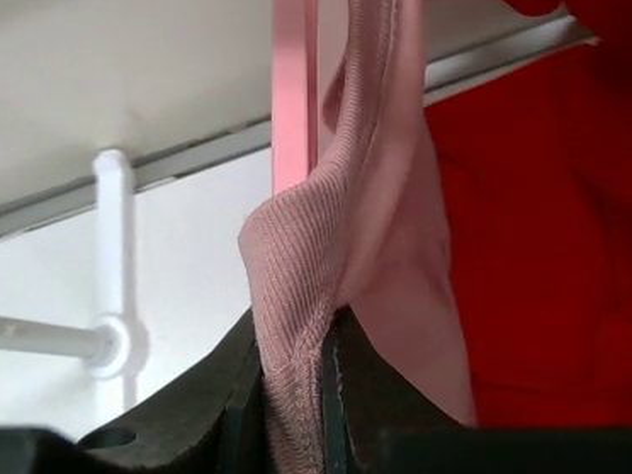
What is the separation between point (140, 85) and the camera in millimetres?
553

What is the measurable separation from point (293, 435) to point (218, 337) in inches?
19.26

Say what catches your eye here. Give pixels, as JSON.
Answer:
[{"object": "hanger", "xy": [291, 65]}]

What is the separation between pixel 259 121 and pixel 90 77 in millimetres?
153

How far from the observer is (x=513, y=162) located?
1.631 feet

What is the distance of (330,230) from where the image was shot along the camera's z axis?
4.27 inches

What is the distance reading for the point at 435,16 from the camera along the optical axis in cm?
51.3

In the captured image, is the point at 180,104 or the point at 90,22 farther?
the point at 180,104

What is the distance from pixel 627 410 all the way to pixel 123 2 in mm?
431

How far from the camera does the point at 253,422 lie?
9.7 centimetres

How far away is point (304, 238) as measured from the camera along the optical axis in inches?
4.14

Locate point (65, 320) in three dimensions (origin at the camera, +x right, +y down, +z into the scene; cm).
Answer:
(-23.9, 7.9, 64.5)

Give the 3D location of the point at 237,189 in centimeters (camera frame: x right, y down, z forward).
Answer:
(-7.1, -4.3, 60.3)

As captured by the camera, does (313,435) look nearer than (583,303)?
Yes

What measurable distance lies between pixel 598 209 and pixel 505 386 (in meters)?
0.14

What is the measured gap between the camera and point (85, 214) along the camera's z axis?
665 mm

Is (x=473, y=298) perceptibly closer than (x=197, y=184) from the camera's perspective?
Yes

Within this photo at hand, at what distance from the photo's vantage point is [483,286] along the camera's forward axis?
19.17 inches
